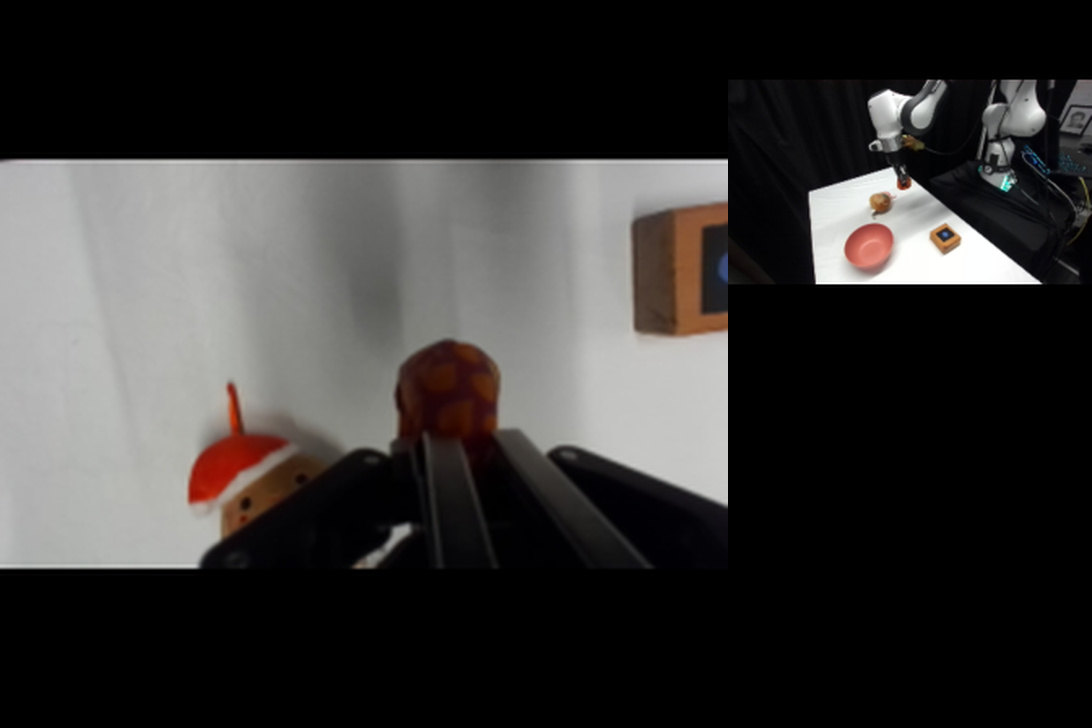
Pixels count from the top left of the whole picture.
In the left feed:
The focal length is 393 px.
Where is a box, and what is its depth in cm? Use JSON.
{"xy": [681, 267], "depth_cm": 27.1}
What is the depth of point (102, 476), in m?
0.308
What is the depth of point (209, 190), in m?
0.285
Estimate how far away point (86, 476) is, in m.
0.308
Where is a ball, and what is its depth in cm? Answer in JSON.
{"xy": [447, 391], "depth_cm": 12.6}
